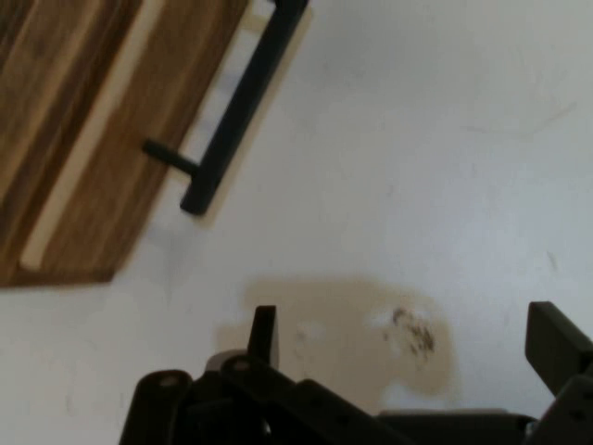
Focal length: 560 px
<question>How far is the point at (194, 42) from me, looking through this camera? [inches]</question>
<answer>14.8in.</answer>
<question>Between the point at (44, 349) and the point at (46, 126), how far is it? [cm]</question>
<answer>21.5cm.</answer>
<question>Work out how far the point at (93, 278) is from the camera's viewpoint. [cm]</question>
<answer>41.1cm.</answer>
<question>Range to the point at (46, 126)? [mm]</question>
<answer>314mm.</answer>
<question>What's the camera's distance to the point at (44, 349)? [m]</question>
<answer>0.450m.</answer>
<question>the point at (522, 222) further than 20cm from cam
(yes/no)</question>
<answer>Yes.</answer>
